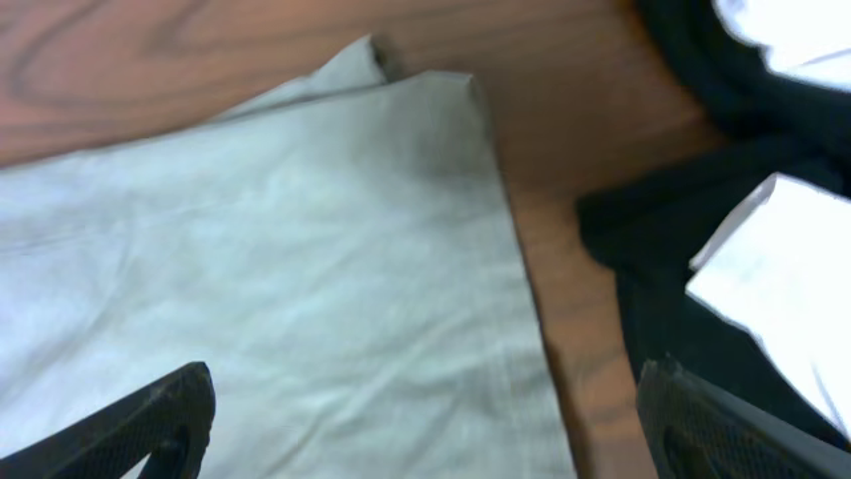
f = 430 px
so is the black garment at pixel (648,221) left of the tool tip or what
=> no
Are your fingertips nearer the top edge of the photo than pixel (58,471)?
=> yes
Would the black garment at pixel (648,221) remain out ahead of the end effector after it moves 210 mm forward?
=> no
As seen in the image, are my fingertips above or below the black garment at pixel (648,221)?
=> below
